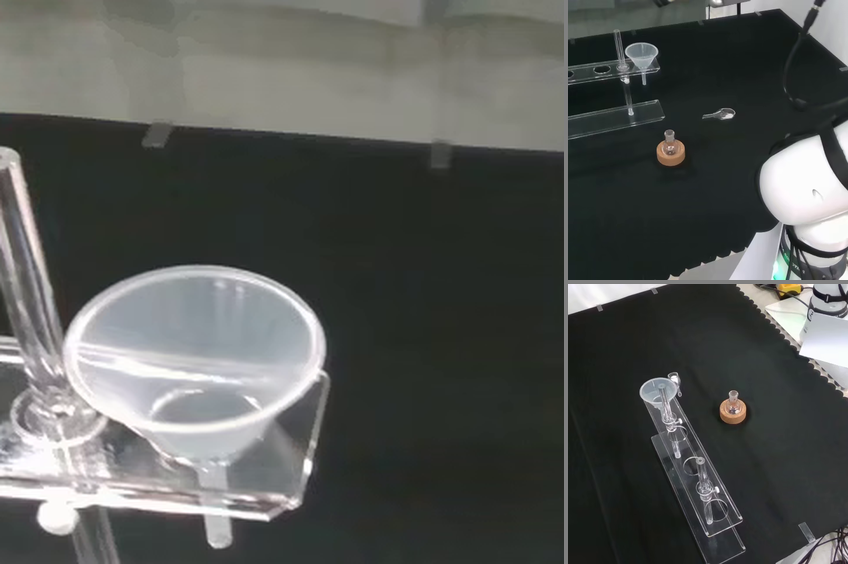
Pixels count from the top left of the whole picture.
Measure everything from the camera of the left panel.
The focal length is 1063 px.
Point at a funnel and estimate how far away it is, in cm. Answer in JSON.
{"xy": [199, 360], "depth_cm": 41.3}
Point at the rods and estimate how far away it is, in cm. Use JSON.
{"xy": [16, 253], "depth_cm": 37.1}
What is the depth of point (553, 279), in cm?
78.9
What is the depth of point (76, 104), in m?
1.203
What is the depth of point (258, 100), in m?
1.178
